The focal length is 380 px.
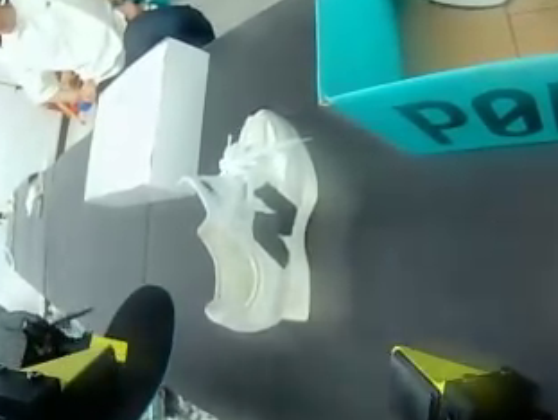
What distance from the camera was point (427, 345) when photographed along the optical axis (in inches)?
13.83

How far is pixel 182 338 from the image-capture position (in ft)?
2.177

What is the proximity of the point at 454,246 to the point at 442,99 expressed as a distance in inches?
6.43

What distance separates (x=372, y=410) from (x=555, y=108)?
0.358 m

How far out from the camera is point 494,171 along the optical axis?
12.77 inches

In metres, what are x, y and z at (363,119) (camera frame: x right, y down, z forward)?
(0.070, -0.075, 0.303)

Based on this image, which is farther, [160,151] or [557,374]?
[160,151]

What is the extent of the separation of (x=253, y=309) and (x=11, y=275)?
4.290 metres

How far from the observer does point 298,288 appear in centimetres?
46.1

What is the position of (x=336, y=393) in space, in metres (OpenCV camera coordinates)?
(0.072, 0.223, 0.419)

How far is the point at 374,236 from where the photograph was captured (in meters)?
0.416

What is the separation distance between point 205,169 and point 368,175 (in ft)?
1.099

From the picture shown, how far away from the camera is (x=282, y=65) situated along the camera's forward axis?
0.553 meters

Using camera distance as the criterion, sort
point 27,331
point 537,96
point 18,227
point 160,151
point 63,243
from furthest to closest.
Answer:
point 18,227
point 63,243
point 160,151
point 27,331
point 537,96

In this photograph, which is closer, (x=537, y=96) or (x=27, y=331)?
(x=537, y=96)

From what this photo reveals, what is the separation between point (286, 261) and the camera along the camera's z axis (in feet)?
1.489

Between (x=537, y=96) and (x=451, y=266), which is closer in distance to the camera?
(x=537, y=96)

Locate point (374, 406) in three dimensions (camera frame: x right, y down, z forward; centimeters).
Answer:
(11.1, 22.3, 38.2)

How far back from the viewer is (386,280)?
397 millimetres

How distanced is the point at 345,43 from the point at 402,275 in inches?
9.44

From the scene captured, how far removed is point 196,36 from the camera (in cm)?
123.5

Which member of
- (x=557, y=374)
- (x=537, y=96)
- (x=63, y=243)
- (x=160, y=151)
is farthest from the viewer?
(x=63, y=243)

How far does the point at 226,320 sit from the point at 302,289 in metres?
0.102
